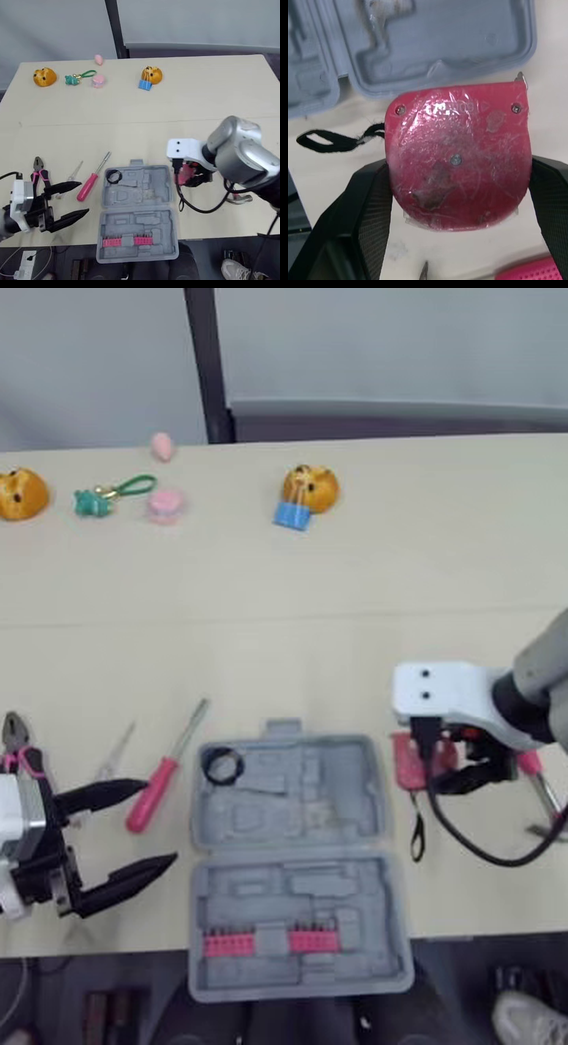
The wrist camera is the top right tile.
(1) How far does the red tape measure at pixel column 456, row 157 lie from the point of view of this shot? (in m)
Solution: roughly 0.086 metres
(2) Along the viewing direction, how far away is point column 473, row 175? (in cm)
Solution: roughly 8.5 centimetres
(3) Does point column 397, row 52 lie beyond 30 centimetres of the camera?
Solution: no
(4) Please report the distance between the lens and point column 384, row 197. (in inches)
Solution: roughly 3.5 inches
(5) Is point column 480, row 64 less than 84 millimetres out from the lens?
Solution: no
